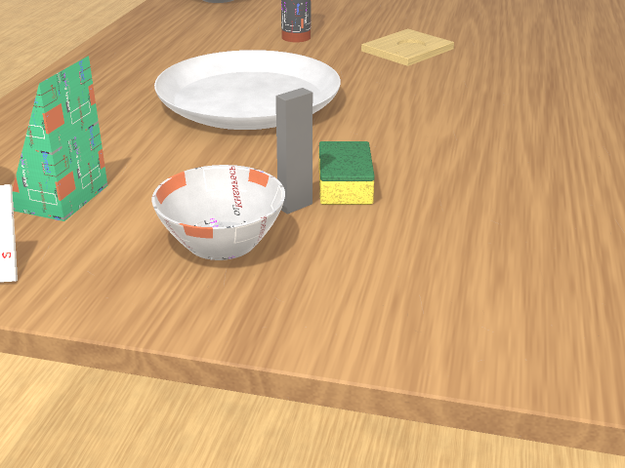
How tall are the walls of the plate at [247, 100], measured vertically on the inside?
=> 2.4 centimetres
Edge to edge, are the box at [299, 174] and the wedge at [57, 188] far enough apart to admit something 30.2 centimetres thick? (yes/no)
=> No
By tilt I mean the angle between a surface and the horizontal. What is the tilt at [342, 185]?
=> 88°
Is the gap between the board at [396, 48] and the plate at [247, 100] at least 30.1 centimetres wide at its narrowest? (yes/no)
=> No
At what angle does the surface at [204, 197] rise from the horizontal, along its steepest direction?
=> 59°
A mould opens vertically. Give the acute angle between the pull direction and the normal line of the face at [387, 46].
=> 1°
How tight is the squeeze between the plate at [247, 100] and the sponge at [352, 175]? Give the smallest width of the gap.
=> 9.5 centimetres
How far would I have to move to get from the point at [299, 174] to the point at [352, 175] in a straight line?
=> 5.5 centimetres
